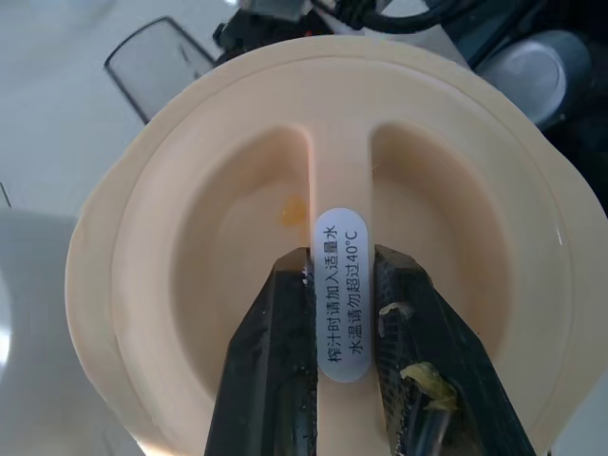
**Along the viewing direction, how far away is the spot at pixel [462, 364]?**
6 cm

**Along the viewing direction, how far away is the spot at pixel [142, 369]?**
9 cm

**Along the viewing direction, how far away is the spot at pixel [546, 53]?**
32 cm

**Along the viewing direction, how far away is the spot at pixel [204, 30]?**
31 cm

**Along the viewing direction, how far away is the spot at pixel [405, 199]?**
12 cm

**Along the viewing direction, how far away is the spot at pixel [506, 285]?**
10 cm

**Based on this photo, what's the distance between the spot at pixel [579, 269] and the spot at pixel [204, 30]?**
31 cm

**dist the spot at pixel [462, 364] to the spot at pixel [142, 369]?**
7 cm

